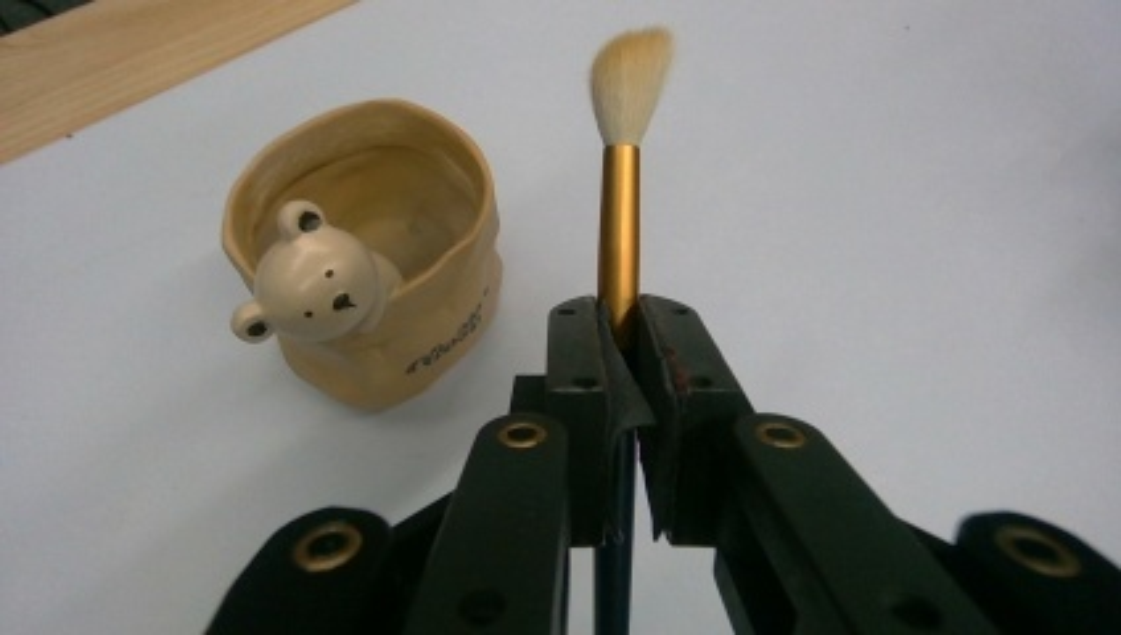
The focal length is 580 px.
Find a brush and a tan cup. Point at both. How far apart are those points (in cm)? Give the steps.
Brush: at (633, 59), depth ≈ 11.3 cm
Tan cup: at (387, 284), depth ≈ 15.3 cm
Offset in the image plane ≈ 7.4 cm
Depth offset = 15.3 - 11.3 = 4.0 cm
Total distance = √(offset in the image plane² + depth offset²) = √(7.4² + 4.0²) = 8.4 cm
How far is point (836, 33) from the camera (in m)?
0.323
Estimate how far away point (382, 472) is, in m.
0.212
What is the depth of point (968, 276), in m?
0.270
